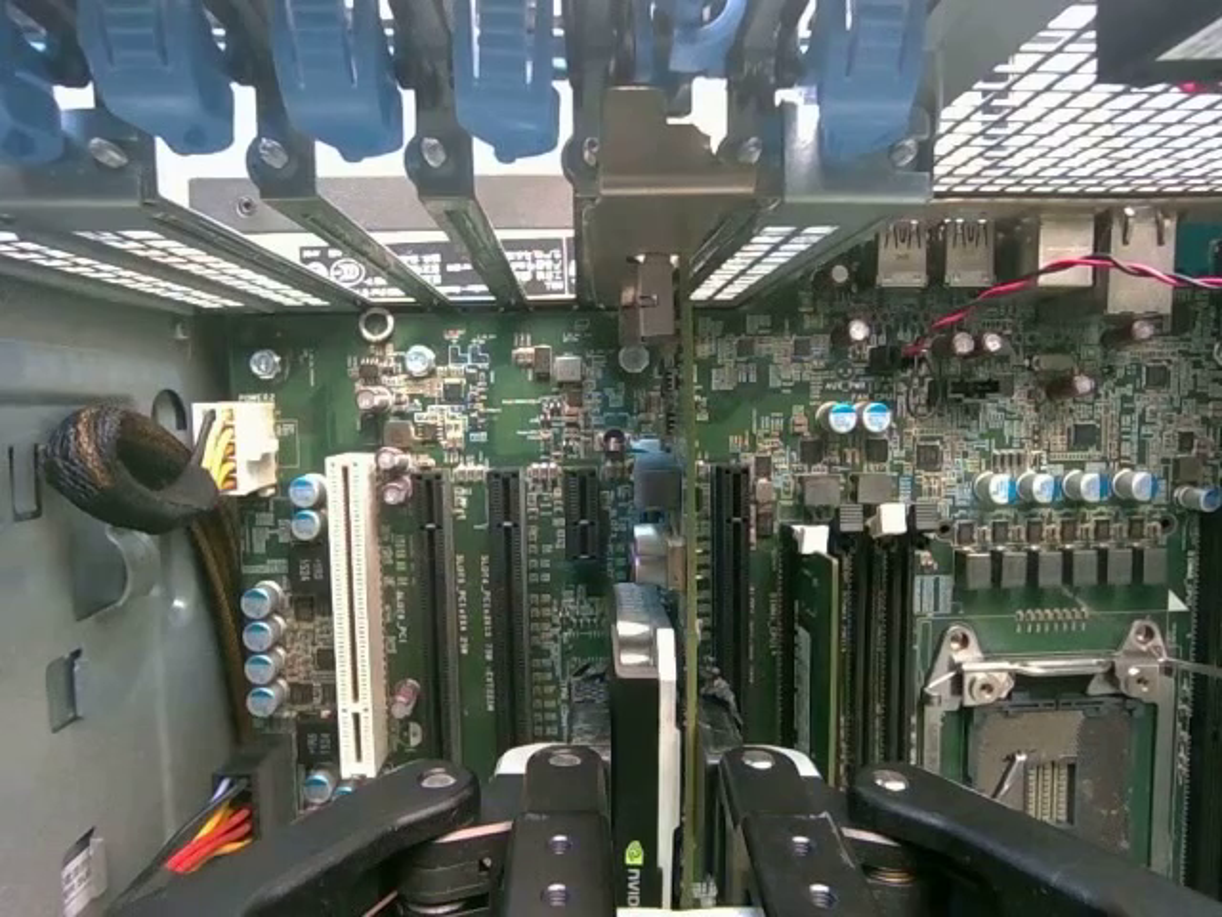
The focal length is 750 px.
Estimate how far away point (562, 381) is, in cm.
20.9
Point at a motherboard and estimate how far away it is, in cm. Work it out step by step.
Location: (944, 533)
Endpoints: (243, 541), (1197, 585)
Size in pixels = √((1197 − 243)² + (585 − 541)²) = 955 px
Real size ≈ 27.8 cm
Distance = focal length × real size ÷ size in pixels = 750 × 27.8 ÷ 955 = 21.8 cm
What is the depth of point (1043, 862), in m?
0.079
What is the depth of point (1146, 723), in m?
0.224
